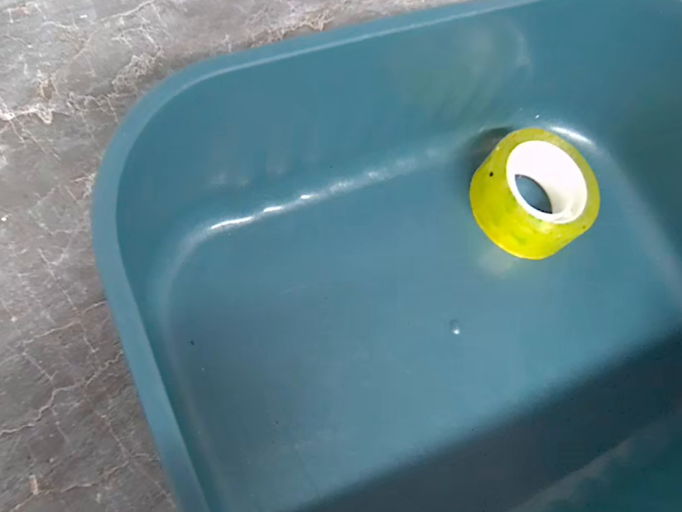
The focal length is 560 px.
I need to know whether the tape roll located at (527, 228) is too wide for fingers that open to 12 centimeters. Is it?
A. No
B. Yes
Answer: A.
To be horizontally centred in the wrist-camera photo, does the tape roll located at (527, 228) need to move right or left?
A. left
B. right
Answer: A.
